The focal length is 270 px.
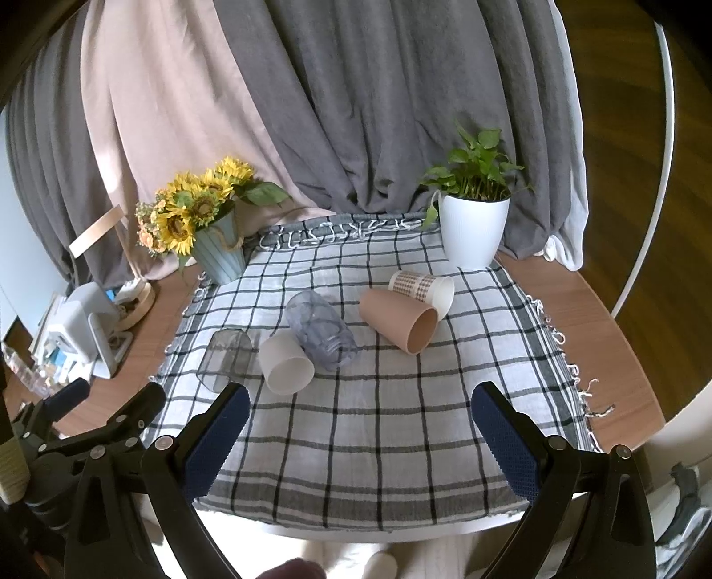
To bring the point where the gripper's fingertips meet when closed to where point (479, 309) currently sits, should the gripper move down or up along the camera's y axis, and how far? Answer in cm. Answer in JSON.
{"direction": "up", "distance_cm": 3.1}

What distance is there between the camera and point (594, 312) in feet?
1.293

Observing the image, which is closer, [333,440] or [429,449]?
[429,449]

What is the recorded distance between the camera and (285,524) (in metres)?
0.240

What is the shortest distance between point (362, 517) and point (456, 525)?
108 mm

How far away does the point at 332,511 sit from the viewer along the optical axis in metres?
0.246

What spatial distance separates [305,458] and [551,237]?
2.112ft

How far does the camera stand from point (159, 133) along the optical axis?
429 mm

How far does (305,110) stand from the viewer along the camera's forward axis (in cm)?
44.2

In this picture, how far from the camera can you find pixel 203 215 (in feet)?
1.386

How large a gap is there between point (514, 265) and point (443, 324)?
251 millimetres

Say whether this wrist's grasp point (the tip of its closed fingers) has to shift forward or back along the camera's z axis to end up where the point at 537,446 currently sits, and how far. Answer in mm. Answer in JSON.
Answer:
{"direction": "back", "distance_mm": 67}

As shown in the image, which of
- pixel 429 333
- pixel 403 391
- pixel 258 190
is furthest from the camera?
pixel 258 190

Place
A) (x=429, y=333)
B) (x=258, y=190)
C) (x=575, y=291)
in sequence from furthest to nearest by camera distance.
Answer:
1. (x=258, y=190)
2. (x=575, y=291)
3. (x=429, y=333)

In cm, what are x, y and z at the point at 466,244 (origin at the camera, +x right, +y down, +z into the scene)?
(20.2, -11.7, 48.6)

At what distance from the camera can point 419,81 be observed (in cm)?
43.9

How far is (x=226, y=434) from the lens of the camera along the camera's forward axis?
0.283 feet

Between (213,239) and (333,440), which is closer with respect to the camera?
(333,440)

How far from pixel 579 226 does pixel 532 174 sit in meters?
0.163

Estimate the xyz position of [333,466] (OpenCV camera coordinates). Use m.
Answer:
(-0.032, 0.192, 0.288)

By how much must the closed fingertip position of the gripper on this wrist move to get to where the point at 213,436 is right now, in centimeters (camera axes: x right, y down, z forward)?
(-5.1, 0.8, -5.2)

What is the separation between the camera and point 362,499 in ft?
0.831

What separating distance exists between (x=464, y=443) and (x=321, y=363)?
0.234m

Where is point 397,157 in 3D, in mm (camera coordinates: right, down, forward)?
(77, -305, 504)

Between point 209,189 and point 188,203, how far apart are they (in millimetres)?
56

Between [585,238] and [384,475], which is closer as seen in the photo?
[384,475]

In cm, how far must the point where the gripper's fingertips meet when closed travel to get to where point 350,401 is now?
24.3
